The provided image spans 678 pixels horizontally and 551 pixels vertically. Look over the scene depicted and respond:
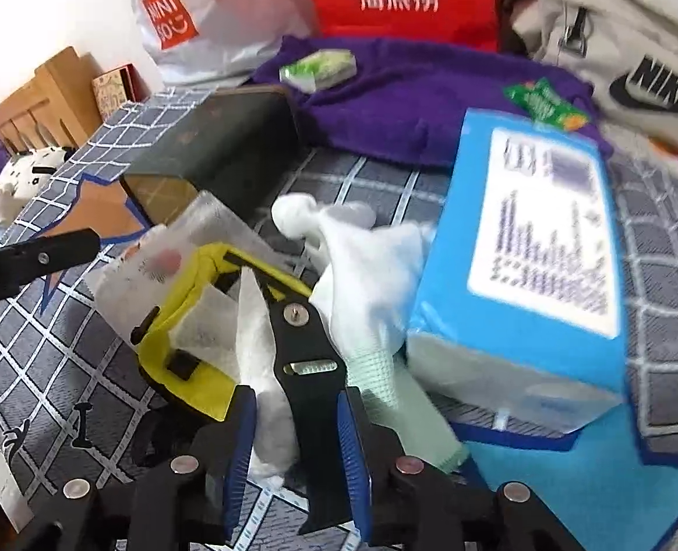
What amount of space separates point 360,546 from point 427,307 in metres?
0.101

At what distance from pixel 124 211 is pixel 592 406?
355 millimetres

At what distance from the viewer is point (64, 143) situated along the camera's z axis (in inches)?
35.18

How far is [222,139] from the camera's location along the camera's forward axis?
203 mm

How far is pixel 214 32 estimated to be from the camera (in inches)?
14.13

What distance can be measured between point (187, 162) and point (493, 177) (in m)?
0.167

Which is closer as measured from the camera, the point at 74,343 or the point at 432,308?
the point at 432,308

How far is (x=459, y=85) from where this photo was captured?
0.332 m

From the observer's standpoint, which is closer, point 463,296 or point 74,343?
point 463,296

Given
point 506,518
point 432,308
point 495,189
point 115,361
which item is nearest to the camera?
point 506,518

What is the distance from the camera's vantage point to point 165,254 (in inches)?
7.14

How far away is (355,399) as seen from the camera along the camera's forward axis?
0.351 feet

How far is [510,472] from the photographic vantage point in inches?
4.97

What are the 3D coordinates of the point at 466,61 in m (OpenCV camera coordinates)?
(0.151, -0.243, 0.337)

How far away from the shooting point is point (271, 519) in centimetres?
12.8

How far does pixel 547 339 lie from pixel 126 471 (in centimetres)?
20.4

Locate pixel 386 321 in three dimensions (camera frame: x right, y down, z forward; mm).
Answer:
(17, 17, 129)

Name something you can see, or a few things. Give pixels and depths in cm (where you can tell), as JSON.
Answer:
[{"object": "black strap", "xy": [165, 433], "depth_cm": 15.3}, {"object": "blue tissue pack", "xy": [535, 271], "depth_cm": 12.2}, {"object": "white glove", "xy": [366, 271], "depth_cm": 13.7}, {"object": "yellow band", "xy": [185, 329]}, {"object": "pale green cloth", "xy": [406, 410], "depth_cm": 12.6}]
